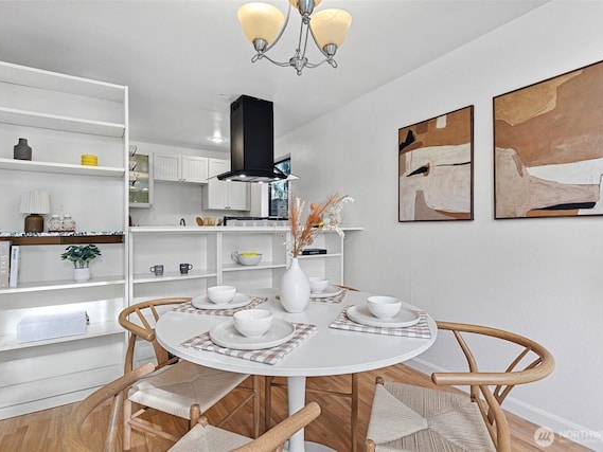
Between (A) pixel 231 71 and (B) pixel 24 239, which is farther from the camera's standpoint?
(A) pixel 231 71

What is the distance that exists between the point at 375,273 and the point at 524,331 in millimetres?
1263

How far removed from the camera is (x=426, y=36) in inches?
89.0

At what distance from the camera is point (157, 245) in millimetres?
2771

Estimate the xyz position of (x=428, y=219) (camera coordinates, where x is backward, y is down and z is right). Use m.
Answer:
(-2.58, -0.05, 0.98)

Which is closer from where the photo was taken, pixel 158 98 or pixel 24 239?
pixel 24 239

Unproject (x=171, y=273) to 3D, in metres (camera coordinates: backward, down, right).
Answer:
(-2.71, 0.40, -1.08)

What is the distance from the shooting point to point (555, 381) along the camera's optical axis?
6.20 ft

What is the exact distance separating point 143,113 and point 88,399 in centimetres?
360

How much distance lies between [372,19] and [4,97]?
2.50 m

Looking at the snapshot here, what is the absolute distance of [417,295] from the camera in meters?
2.71

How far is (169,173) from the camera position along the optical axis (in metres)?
4.78

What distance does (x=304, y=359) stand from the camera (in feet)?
3.25

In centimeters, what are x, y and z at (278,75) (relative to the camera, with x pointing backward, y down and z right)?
(-279, -128, -20)

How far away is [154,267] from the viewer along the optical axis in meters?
2.60

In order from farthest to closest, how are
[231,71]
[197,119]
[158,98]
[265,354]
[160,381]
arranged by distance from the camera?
[197,119]
[158,98]
[231,71]
[160,381]
[265,354]

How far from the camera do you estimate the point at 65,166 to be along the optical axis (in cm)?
214

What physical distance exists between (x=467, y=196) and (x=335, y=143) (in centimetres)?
173

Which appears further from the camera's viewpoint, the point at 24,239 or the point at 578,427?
the point at 24,239

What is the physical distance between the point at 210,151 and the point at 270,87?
2.86 meters

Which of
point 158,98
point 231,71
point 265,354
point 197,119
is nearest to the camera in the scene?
point 265,354

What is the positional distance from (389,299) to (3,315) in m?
2.52

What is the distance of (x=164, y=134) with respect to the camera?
4573 millimetres
